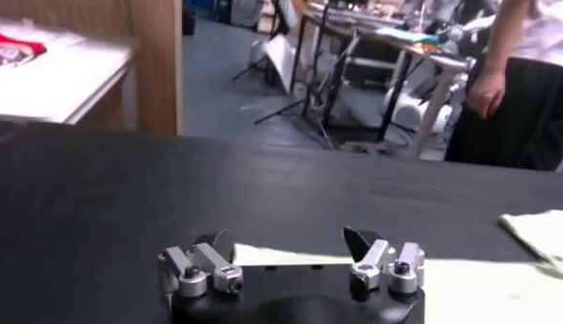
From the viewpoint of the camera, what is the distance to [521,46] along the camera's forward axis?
3.074 feet

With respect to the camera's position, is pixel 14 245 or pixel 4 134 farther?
pixel 4 134

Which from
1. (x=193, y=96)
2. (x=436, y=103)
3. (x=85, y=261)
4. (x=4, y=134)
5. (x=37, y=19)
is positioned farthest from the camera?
(x=193, y=96)

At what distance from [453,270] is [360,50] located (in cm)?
382.9

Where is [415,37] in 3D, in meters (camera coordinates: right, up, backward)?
(0.718, 0.666, -1.702)

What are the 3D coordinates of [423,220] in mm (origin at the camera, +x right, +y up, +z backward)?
(175, -72, -392)

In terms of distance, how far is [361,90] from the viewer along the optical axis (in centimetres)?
368.1

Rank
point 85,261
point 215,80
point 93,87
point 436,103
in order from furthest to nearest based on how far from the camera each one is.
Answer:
point 215,80, point 436,103, point 93,87, point 85,261

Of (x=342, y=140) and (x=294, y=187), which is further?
(x=342, y=140)

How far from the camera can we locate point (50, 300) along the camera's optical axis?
0.751 feet

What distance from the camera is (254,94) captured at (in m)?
2.982

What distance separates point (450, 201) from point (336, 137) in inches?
80.35

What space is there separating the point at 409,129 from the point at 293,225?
8.771 ft

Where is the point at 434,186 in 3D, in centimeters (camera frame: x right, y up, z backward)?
(22.4, -3.5, -46.6)

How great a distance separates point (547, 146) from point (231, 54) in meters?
3.647

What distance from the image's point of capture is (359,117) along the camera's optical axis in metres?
2.903

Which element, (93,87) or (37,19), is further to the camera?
(37,19)

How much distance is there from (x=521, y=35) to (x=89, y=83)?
115.2 cm

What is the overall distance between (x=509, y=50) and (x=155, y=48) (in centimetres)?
103.6

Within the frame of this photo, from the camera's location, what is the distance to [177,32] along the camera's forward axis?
30.90 inches

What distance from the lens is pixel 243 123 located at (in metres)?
2.404

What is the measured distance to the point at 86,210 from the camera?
309 mm

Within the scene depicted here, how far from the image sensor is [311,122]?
2606mm
